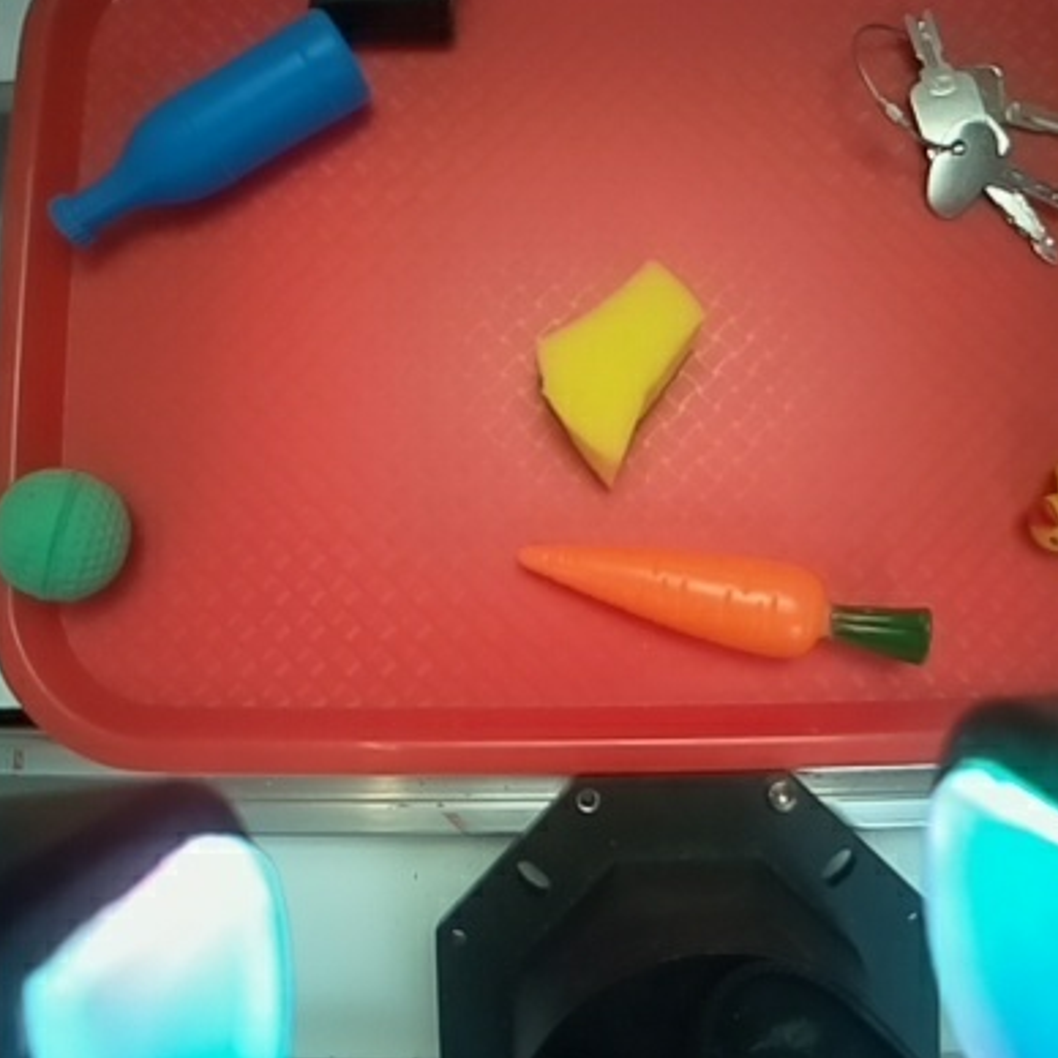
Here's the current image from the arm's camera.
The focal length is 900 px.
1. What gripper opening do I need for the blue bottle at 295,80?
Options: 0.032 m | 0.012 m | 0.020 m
0.032 m
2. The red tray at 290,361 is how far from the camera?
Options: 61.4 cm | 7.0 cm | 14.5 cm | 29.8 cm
29.8 cm
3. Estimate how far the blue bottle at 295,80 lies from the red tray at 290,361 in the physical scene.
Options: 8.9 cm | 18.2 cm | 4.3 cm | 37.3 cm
8.9 cm
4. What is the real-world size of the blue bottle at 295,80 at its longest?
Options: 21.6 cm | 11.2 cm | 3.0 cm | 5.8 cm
11.2 cm
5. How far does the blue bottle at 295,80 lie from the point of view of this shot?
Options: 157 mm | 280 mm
280 mm
